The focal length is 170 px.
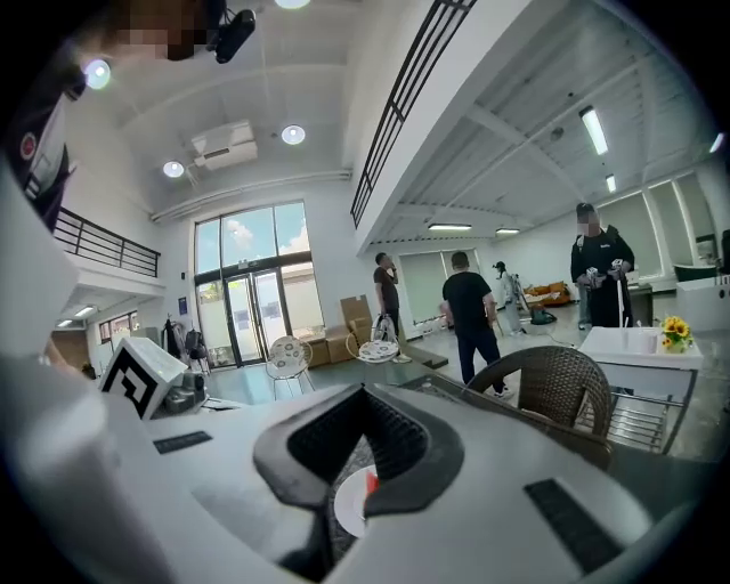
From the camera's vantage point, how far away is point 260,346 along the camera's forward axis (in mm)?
3771

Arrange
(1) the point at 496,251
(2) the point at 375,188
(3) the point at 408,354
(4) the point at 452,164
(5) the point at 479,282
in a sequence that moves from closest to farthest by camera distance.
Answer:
(5) the point at 479,282, (4) the point at 452,164, (2) the point at 375,188, (3) the point at 408,354, (1) the point at 496,251

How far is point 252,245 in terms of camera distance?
3808 mm

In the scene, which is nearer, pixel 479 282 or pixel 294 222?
pixel 479 282

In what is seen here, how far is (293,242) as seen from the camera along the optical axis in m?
4.062

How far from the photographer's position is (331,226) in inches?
162.70

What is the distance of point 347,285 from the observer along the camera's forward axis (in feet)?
13.570

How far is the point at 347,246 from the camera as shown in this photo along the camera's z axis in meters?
4.194

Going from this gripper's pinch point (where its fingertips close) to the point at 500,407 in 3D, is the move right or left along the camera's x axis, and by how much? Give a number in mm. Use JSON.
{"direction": "right", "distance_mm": 327}

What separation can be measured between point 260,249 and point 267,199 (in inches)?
53.03

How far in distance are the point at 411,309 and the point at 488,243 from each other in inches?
137.18

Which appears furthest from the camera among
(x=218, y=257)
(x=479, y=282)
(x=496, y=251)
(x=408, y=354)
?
(x=496, y=251)

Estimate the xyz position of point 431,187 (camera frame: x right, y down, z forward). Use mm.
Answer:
(979, -1679, 2254)

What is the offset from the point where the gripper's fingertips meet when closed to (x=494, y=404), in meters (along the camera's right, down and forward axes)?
(0.324, 0.209, 0.225)

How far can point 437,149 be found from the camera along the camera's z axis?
149.8cm

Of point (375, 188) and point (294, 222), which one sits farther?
point (294, 222)

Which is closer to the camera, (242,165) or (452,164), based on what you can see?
(452,164)

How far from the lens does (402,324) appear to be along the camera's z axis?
13.654 feet

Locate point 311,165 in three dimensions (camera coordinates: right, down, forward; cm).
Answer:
(-138.7, -337.3, 364.1)

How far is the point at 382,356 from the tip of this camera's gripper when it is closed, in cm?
146.6

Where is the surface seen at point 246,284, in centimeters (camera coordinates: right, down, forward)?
(-295.5, -35.5, 376.7)

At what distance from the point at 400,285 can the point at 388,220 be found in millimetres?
1767

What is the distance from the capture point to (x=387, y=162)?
1945mm

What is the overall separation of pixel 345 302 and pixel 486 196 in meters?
3.637

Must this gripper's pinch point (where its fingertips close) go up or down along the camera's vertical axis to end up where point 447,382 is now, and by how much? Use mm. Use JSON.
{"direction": "down", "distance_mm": 226}

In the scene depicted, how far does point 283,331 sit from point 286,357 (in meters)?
2.534

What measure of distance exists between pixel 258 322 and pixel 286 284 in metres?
1.163
